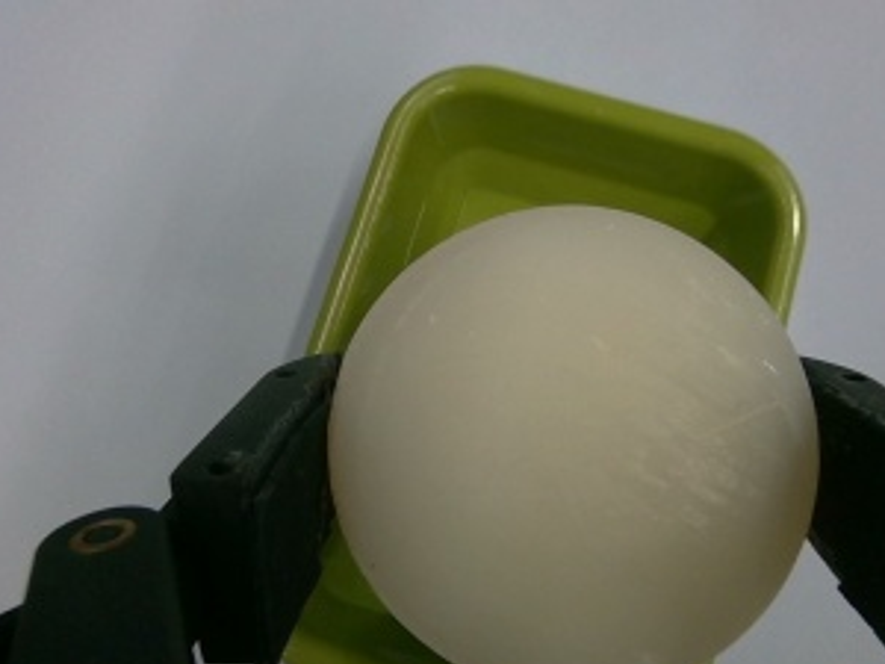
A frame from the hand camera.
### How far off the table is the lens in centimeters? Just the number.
15.9

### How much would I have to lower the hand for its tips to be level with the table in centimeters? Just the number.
4.8

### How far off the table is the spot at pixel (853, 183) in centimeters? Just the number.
0.0

